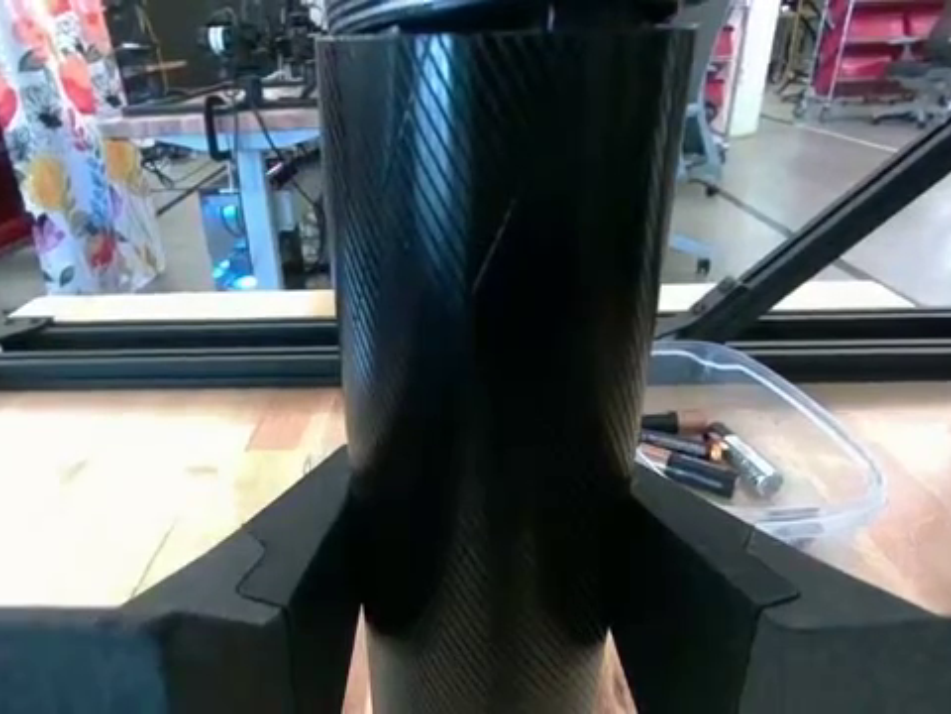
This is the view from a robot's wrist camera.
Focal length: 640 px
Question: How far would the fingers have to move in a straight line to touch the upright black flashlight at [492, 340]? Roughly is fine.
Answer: 5 centimetres

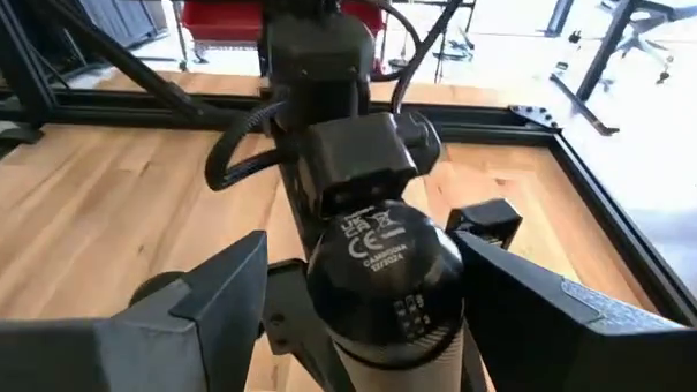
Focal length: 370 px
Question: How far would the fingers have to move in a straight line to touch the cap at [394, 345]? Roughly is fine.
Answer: 4 centimetres

